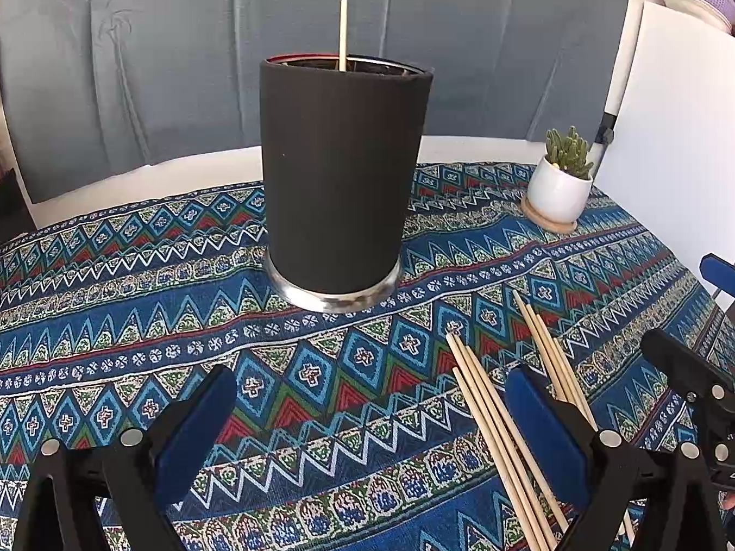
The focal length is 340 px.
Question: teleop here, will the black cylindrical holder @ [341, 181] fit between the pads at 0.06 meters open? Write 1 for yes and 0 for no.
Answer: 0

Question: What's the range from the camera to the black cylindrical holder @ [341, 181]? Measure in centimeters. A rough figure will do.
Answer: 18 centimeters

